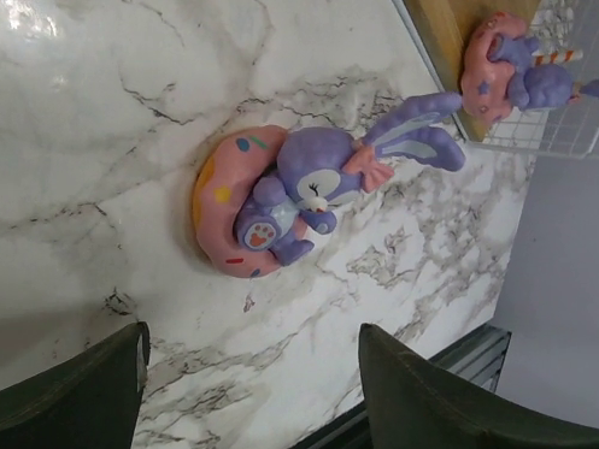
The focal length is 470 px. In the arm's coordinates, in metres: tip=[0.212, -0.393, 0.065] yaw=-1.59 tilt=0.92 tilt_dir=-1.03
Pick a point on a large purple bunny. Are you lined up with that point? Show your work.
Large purple bunny: pixel (326, 166)
Where the gripper would land if lowered vertically: (153, 288)
Error right in the image: about 0.042 m
Error up in the image: about 0.046 m
Image right, in the arm's axes = (cos(yaw), sin(yaw)) = (cos(-1.59), sin(-1.59)) = (-0.019, -1.000)
Image up, in the arm's axes = (-sin(yaw), cos(yaw)) = (1.000, -0.019)
Move = error right * image right + error up * image up = 0.042 * (-0.019, -1.000) + 0.046 * (1.000, -0.019) = (0.045, -0.043) m
Target = tip + move = (0.212, -0.393) + (0.045, -0.043) = (0.257, -0.436) m
Length of the move = sqrt(0.045^2 + (-0.043)^2) = 0.062 m
Lined up (within 0.02 m)? 0.062 >= 0.02, so no
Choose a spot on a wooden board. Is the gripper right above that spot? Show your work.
Wooden board: pixel (446, 12)
Where the gripper would land if lowered vertically: (153, 288)
Error right in the image: about 0.187 m
Error up in the image: about 0.103 m
Image right, in the arm's axes = (cos(yaw), sin(yaw)) = (cos(-1.59), sin(-1.59)) = (-0.019, -1.000)
Image up, in the arm's axes = (-sin(yaw), cos(yaw)) = (1.000, -0.019)
Move = error right * image right + error up * image up = 0.187 * (-0.019, -1.000) + 0.103 * (1.000, -0.019) = (0.099, -0.189) m
Target = tip + move = (0.212, -0.393) + (0.099, -0.189) = (0.311, -0.582) m
Length of the move = sqrt(0.099^2 + (-0.189)^2) = 0.213 m
Lined up (within 0.02 m)? 0.213 >= 0.02, so no
